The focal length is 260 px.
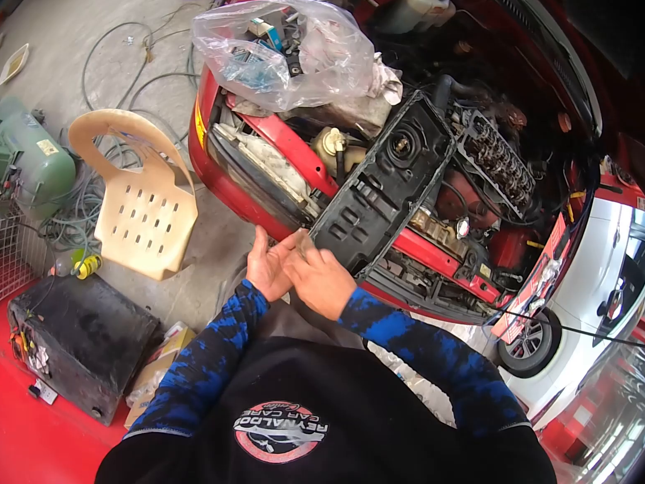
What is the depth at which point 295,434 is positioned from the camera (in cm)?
17.0

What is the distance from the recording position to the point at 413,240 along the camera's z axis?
588 mm

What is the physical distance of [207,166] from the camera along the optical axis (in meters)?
0.572

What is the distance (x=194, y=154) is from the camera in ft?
1.871

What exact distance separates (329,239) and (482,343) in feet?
7.692

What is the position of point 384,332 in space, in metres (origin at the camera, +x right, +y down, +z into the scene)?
(0.094, 0.133, 0.357)

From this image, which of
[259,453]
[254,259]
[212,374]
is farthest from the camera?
[254,259]

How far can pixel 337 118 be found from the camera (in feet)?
1.609

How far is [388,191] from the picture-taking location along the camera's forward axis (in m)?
0.511

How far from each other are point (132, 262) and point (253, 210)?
1.650ft

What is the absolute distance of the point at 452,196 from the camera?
2.385 feet

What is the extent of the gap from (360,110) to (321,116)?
0.313ft

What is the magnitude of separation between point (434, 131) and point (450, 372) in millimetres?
480

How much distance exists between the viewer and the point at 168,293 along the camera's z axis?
43.76 inches

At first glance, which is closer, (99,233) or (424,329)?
(424,329)

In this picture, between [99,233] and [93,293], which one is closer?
[99,233]

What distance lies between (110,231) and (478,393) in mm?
1059

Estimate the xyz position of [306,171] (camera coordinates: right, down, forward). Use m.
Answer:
(-0.030, -0.141, 0.493)

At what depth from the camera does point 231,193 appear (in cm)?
61.2

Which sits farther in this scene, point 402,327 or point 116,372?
point 116,372

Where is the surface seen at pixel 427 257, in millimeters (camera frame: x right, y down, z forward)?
(266, 37, 606)

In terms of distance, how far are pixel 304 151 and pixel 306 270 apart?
236 mm

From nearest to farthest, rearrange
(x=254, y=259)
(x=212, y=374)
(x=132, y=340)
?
(x=212, y=374) → (x=254, y=259) → (x=132, y=340)
